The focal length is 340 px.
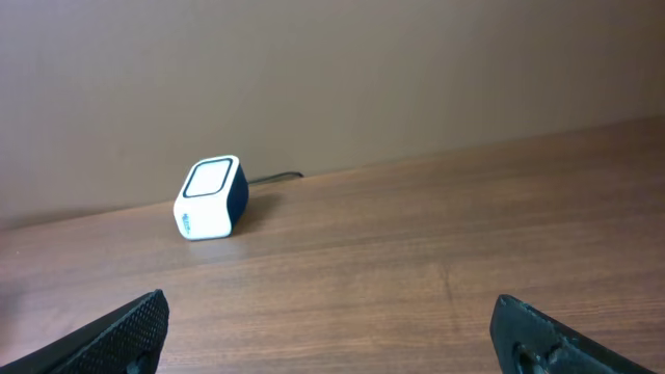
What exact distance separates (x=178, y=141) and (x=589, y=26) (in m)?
0.697

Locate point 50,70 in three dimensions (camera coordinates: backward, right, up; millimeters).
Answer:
(-577, -483, 200)

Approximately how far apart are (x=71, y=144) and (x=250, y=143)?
35.4 cm

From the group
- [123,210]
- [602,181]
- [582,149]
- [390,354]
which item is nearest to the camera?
[390,354]

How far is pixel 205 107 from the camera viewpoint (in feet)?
1.940

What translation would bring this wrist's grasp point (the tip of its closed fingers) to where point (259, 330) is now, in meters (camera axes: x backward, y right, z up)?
(-0.237, -0.069, -0.108)

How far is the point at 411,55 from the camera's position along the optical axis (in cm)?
52.9

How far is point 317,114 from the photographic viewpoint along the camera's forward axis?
1.919ft

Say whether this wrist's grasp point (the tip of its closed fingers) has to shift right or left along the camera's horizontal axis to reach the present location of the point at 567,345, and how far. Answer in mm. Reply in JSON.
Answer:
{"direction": "right", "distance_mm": 47}

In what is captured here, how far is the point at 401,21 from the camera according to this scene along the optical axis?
507 mm

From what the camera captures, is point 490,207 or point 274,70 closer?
point 490,207

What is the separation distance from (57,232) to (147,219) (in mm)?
215

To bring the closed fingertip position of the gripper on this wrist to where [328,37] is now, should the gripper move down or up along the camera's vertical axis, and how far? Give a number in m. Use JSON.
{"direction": "up", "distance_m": 0.266}

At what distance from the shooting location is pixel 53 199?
70.5 cm

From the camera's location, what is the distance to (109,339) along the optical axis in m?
0.071

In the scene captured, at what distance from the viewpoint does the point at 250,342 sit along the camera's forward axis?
32.1cm

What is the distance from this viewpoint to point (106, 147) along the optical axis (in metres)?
0.640

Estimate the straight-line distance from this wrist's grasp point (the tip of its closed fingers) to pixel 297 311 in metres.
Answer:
0.267

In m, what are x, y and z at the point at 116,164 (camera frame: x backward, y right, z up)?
(-0.656, -0.417, 0.041)

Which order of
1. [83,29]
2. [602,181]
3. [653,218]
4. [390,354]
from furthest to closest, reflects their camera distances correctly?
1. [83,29]
2. [602,181]
3. [653,218]
4. [390,354]

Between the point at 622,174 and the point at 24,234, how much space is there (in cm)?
106.2

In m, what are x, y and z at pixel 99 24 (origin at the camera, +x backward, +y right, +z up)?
(-0.538, -0.371, 0.260)

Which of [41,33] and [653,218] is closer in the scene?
[653,218]

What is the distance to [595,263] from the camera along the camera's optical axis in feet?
1.023

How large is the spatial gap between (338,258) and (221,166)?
10.21 inches

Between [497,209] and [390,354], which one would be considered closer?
[390,354]

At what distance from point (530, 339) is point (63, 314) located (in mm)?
537
